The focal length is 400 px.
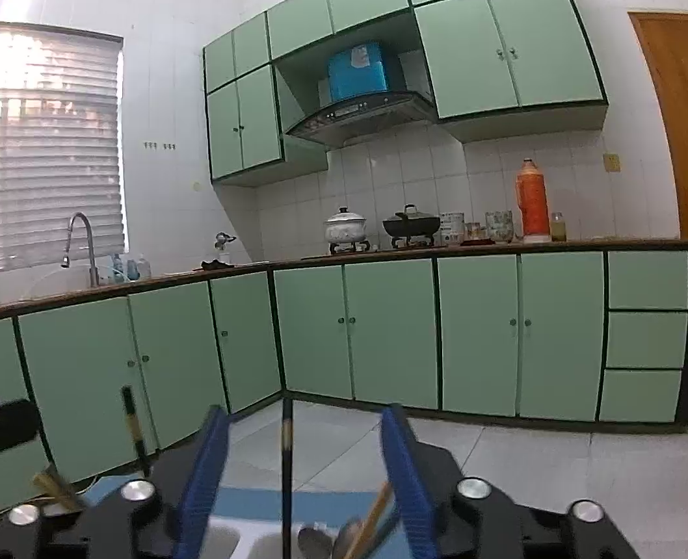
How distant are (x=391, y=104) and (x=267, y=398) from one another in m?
1.68

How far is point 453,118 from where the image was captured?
65.53 inches

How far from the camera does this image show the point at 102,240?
6.073 feet

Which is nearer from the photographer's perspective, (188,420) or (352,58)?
(188,420)

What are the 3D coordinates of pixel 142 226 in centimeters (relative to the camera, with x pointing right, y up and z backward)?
(-114.3, 32.2, -207.0)

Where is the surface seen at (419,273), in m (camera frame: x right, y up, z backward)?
(0.330, 0.029, -1.737)

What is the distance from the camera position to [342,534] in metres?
0.23

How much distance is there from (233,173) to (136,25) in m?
1.29

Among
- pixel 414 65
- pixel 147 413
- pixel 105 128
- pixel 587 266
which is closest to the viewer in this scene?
pixel 587 266

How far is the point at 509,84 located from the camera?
1487mm

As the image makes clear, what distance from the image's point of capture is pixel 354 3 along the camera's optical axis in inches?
70.57

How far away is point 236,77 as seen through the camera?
229.7 cm

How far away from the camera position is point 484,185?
2.05m

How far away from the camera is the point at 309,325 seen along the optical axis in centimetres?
209.4

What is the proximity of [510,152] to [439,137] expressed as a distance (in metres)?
0.42

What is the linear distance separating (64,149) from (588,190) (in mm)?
2724

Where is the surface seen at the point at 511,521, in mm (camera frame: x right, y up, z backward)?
(38, -52, -70)

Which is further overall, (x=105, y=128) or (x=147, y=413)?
(x=105, y=128)

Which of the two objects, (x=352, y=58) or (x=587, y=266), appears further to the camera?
(x=352, y=58)

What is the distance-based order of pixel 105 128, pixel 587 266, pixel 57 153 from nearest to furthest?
pixel 587 266 → pixel 57 153 → pixel 105 128

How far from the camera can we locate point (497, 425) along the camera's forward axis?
5.279 feet

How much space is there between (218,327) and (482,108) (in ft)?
5.23

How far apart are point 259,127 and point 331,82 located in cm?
50.5
